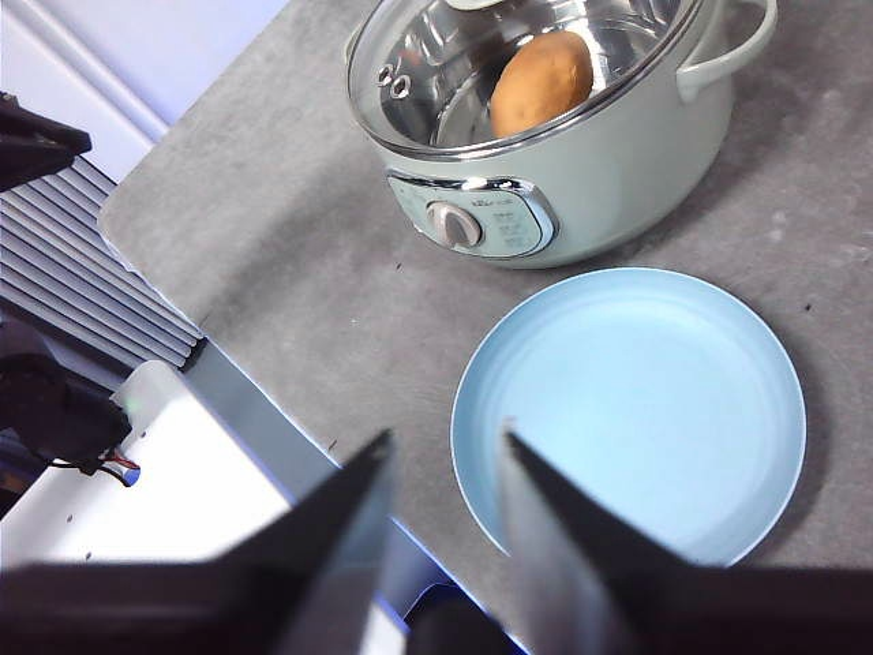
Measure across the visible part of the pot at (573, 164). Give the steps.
True size ≈ 23.2 cm
Edge pixels: (366, 134), (726, 134)
Apparent size = 726 - 366 = 360 px
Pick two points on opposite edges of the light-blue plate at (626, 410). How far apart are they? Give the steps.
True size ≈ 20.1 cm
Edge pixels: (455, 401), (804, 424)
Apparent size = √((804 - 455)² + (424 - 401)²) = 350 px
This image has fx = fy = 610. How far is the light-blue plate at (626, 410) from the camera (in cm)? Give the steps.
Depth = focal length · true size / apparent size = 610 · 20.1 / 350 = 35.0 cm
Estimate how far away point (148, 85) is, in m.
1.379
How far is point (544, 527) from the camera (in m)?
0.092
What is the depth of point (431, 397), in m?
0.445
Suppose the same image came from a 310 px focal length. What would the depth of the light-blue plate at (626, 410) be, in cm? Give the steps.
Depth = focal length · true size / apparent size = 310 · 20.1 / 350 = 17.8 cm
